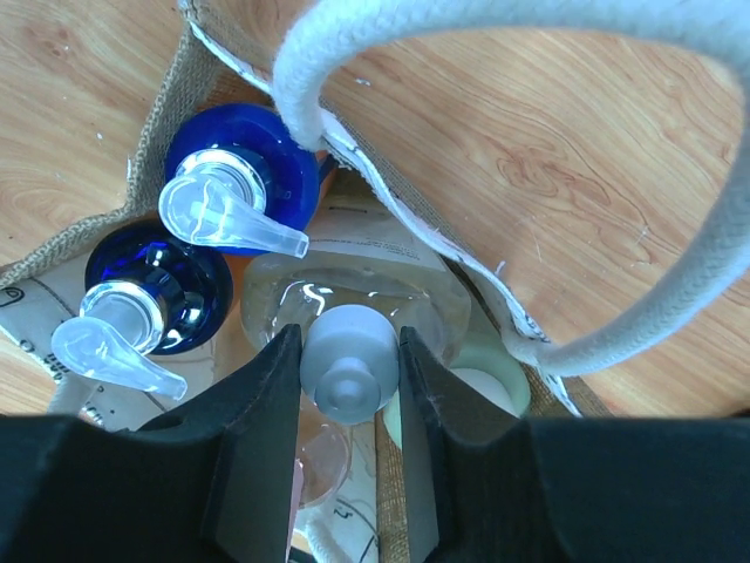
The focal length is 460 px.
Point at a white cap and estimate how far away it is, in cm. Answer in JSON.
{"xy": [349, 354], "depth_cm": 13.0}
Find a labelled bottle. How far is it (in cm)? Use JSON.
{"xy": [240, 194], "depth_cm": 13.2}
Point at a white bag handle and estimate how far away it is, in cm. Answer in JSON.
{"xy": [336, 29], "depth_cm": 7.0}
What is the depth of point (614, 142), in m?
0.290
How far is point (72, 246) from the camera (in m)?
0.160
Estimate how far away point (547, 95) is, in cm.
28.1
